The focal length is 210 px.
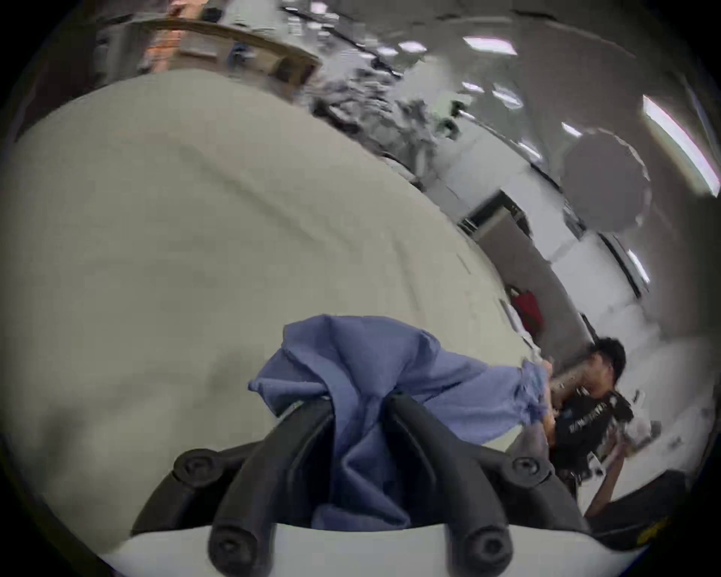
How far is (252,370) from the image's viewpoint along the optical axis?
0.115 metres

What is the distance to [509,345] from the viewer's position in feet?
1.688

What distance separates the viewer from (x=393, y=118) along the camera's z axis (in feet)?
9.572

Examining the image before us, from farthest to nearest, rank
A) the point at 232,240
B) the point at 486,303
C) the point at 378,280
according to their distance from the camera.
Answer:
the point at 486,303 → the point at 378,280 → the point at 232,240

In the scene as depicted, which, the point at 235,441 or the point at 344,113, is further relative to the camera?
the point at 344,113

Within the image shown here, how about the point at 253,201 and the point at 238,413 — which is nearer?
the point at 238,413

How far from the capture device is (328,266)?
21.4 cm

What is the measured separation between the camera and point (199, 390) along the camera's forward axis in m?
0.087

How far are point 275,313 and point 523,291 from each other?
140.6cm

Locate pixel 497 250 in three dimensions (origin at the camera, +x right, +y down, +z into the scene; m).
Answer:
(0.956, -0.270, 1.288)

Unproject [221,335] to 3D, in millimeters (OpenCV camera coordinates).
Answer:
(-87, 29, 114)

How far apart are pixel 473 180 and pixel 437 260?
3.109 metres

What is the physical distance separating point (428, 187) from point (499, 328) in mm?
3419

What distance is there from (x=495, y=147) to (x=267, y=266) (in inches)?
145.68

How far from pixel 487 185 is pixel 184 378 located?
135.57 inches

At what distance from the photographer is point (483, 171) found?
2.526 m

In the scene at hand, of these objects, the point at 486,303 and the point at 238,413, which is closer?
the point at 238,413

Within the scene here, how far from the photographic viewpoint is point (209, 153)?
7.71 inches

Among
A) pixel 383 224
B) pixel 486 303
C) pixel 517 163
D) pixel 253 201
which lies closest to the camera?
pixel 253 201

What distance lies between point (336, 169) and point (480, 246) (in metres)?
1.303

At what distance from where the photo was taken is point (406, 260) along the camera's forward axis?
34.3cm

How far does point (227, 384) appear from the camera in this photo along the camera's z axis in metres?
0.100

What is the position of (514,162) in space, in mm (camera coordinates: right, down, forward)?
(2162, -1777, 2135)
